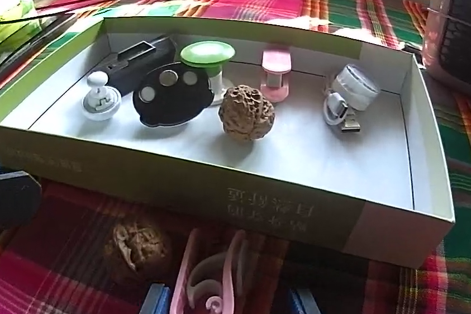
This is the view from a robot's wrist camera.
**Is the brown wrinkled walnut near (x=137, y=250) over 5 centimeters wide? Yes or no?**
No

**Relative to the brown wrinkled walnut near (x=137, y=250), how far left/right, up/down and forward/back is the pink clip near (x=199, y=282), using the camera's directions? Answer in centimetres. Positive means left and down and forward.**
(-2.1, 1.4, 1.1)

